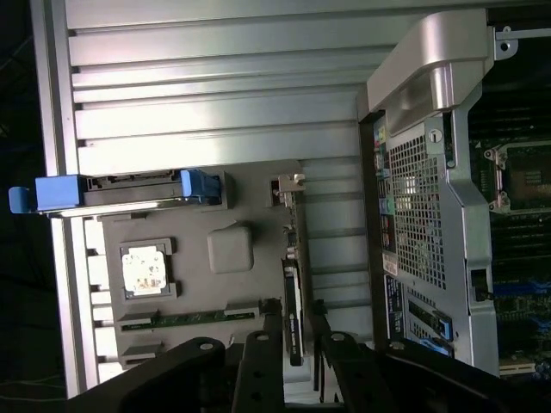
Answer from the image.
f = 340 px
the square silver processor chip @ <144, 267> measured width: 4.5 centimeters
the square silver processor chip @ <144, 267> depth (from camera): 35.3 centimeters
